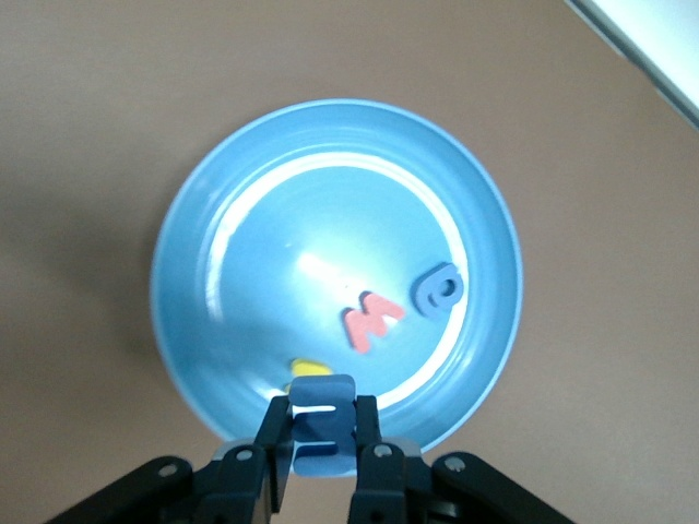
Checking the blue letter seen at column 323, row 426 against the plate seen at column 218, row 272, the farther from the camera turns out to be the plate.
The distance between the lens and the spot at column 43, row 133 is 205 mm.
The estimated depth of the spot at column 67, row 413 from the camera is 212 mm.
In terms of distance to the camera, between the spot at column 359, row 412 and the spot at column 55, row 421 the larger belongs to the spot at column 55, row 421.
